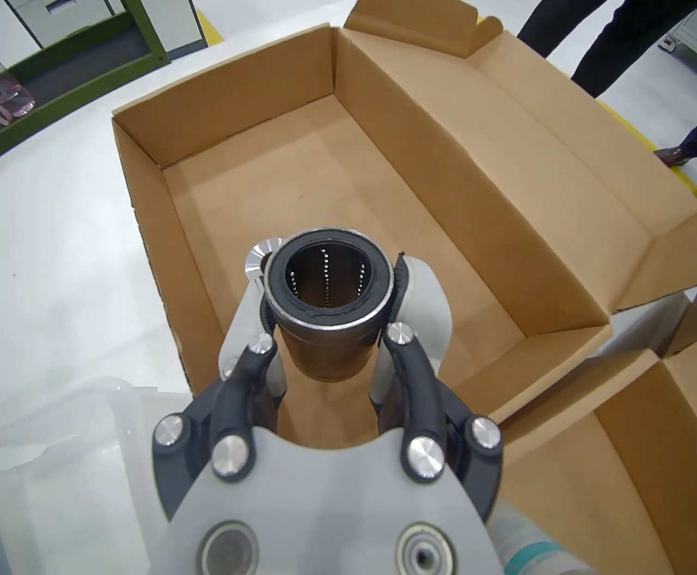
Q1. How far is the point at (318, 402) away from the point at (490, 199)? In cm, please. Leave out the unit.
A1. 17.9

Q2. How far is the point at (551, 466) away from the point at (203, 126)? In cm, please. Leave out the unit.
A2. 39.3

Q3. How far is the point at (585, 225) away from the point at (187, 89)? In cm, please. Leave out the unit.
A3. 31.9

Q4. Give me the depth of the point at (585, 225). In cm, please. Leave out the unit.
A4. 15.9

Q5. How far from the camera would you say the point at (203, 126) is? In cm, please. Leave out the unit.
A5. 24.2

